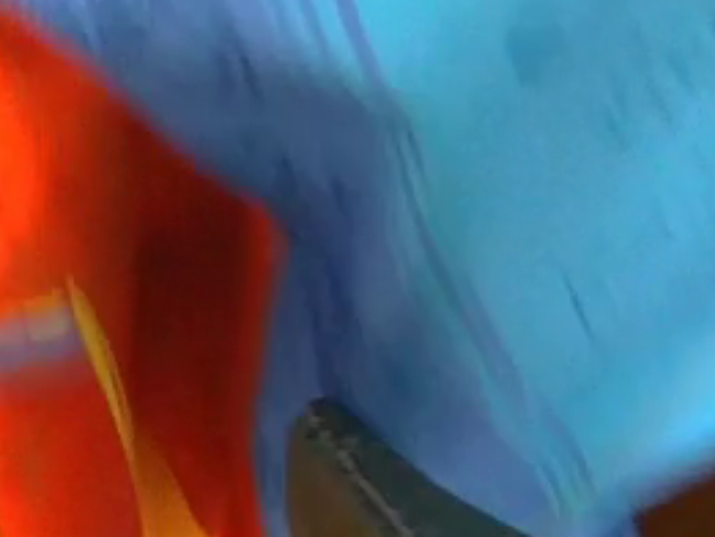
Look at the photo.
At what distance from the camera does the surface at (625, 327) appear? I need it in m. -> 0.168 meters
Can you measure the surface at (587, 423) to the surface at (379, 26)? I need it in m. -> 0.063 meters
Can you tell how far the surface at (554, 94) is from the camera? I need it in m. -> 0.157 meters
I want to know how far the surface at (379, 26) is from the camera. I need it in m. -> 0.148 meters
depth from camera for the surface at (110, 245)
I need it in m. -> 0.165 meters
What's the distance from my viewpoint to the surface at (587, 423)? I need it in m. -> 0.172 meters
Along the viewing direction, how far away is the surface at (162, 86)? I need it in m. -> 0.157 meters
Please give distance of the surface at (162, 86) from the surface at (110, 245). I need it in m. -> 0.024 meters
